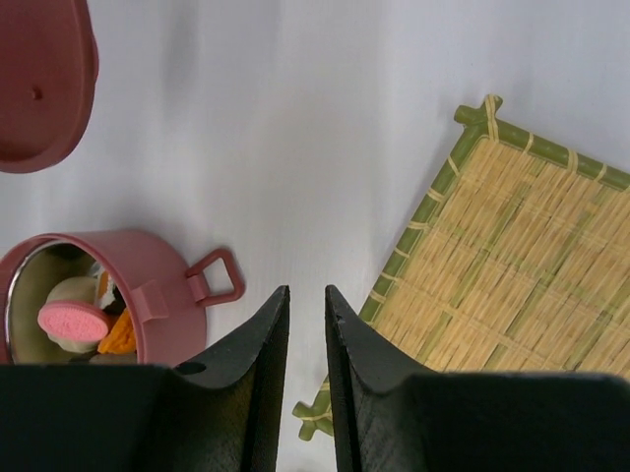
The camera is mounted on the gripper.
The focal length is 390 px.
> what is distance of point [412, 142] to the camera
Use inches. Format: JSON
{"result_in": 9.2}
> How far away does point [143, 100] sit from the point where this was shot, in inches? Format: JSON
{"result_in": 11.7}
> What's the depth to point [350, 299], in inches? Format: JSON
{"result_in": 9.9}
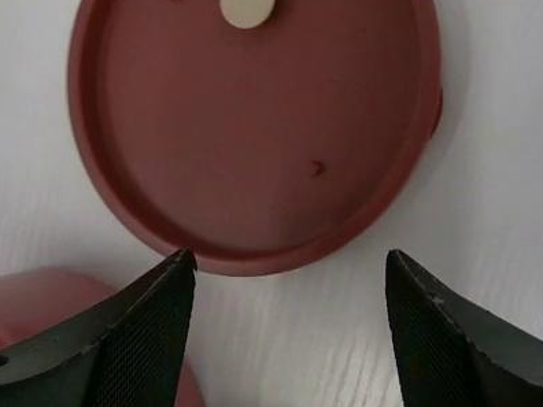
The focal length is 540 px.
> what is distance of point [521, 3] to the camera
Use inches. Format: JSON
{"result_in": 6.5}
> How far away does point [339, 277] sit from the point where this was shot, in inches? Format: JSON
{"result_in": 7.5}
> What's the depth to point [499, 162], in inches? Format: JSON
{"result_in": 6.7}
